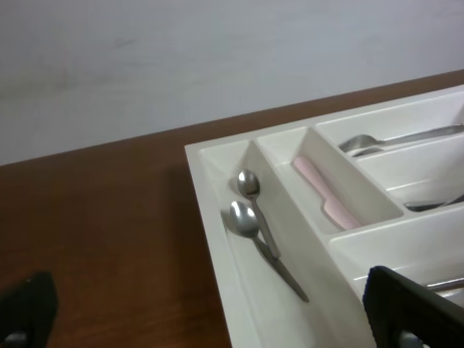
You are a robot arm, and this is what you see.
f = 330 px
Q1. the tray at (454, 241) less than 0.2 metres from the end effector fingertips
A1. no

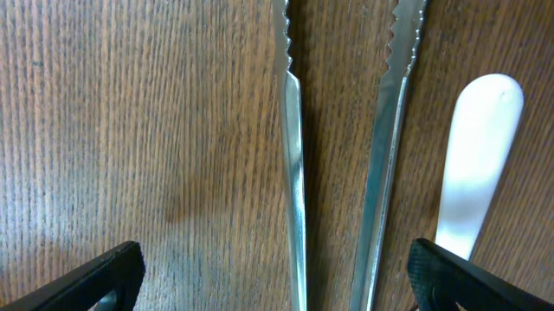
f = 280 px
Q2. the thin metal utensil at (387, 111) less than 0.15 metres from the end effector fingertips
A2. yes

